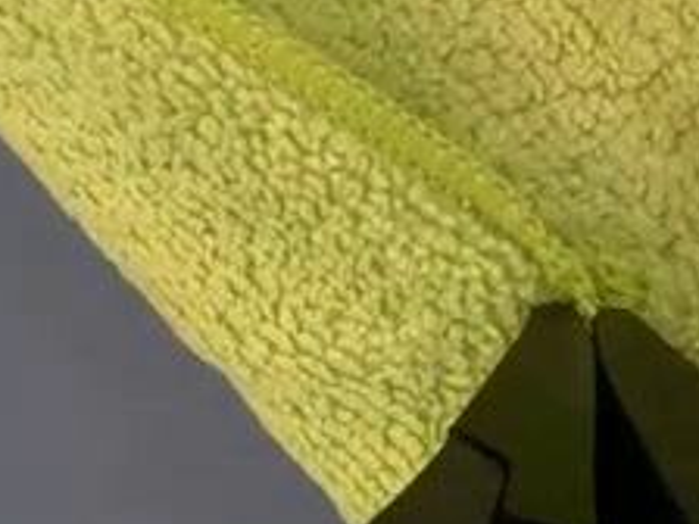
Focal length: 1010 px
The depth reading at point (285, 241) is 12cm.
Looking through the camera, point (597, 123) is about 12cm away.
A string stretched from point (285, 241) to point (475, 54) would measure 3cm.
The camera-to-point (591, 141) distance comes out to 12cm.
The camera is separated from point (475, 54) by 13cm.
